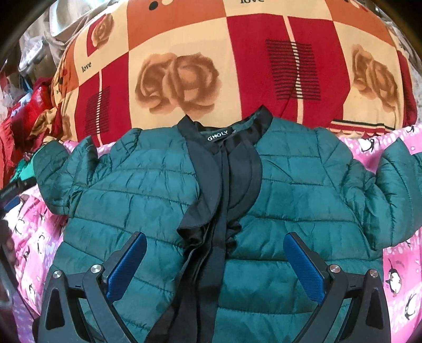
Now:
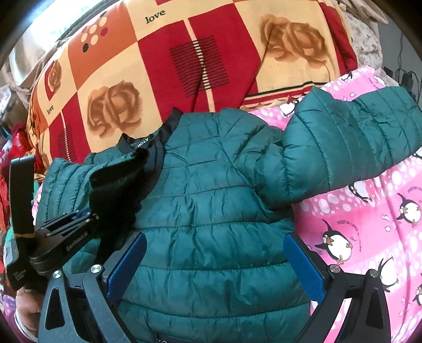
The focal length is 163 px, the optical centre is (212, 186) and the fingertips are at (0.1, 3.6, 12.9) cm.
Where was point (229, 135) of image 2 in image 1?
[332, 161]
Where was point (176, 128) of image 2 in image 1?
[267, 130]
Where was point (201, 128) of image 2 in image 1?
[300, 141]
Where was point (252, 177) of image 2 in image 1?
[361, 214]
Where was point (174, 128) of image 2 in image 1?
[265, 130]
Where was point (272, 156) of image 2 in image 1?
[381, 199]
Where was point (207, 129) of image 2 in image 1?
[308, 146]
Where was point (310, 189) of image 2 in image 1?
[403, 236]
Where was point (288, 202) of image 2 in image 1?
[389, 245]
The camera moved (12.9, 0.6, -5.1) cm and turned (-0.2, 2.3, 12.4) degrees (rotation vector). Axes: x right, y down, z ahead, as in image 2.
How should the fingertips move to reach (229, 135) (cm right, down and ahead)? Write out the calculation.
Match in image 1: (332, 161)
Lens distortion: too large to triangulate
Estimated depth ≈ 24.9 cm
Right of the camera ≈ 2.7 cm
Down from the camera ≈ -8.1 cm
From the fingertips = (right, down, depth) − fingertips = (2.7, -8.1, 24.9) − (0.1, 3.6, 12.9) = (2.6, -11.7, 12.0) cm
If I closed now, would that point be between the fingertips? no
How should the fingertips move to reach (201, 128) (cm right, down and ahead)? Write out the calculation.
Match in image 1: (300, 141)
Lens distortion: too large to triangulate
Estimated depth ≈ 27.8 cm
Right of the camera ≈ -2.0 cm
Down from the camera ≈ -10.5 cm
From the fingertips = (right, down, depth) − fingertips = (-2.0, -10.5, 27.8) − (0.1, 3.6, 12.9) = (-2.1, -14.1, 14.9) cm
If I closed now, would that point be between the fingertips? no
